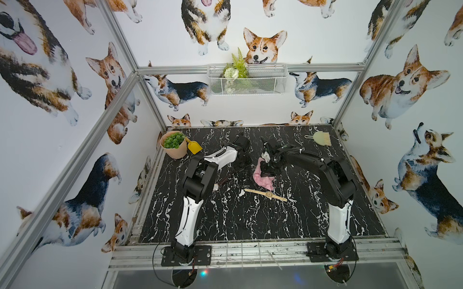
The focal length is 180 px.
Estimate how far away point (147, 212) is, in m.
0.878
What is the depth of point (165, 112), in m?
1.191
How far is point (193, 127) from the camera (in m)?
1.270
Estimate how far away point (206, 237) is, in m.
0.804
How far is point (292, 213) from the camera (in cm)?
86.7
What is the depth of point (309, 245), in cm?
78.4
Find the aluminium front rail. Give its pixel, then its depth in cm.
(141, 255), 77.0 cm
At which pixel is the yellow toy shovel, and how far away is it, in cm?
(194, 148), 111.8 cm
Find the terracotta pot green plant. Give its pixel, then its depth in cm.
(174, 143), 96.6 cm
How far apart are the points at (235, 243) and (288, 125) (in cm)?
83.1
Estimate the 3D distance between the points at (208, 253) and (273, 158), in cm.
47.9
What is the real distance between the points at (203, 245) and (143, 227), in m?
0.301
